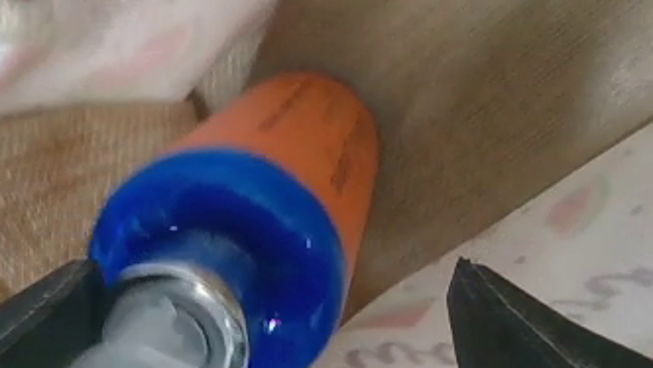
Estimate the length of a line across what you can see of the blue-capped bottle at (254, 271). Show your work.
Physical size ≈ 5.4 cm
Edge pixels: (90, 240), (347, 290)
Size in the image = sqrt((347 - 90)^2 + (290 - 240)^2) = 262 px
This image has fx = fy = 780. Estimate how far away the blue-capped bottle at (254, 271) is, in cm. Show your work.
Distance from the camera = focal length * physical size / size in the image = 780 * 5.4 / 262 = 16.1 cm
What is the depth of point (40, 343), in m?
0.116
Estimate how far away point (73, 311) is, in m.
0.131
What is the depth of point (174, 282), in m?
0.135
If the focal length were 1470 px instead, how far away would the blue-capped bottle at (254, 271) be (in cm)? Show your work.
Distance from the camera = focal length * physical size / size in the image = 1470 * 5.4 / 262 = 30.3 cm
